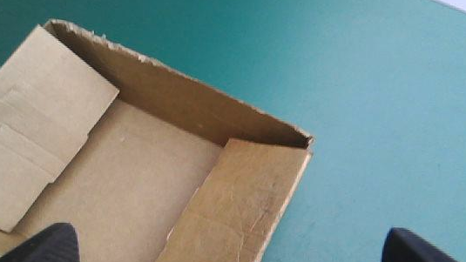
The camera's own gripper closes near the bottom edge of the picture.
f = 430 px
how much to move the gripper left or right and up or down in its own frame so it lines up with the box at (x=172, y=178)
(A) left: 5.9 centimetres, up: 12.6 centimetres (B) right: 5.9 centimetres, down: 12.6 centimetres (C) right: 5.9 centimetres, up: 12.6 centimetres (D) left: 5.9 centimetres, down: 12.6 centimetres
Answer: (D)
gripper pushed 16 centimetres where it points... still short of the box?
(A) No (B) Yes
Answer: (B)
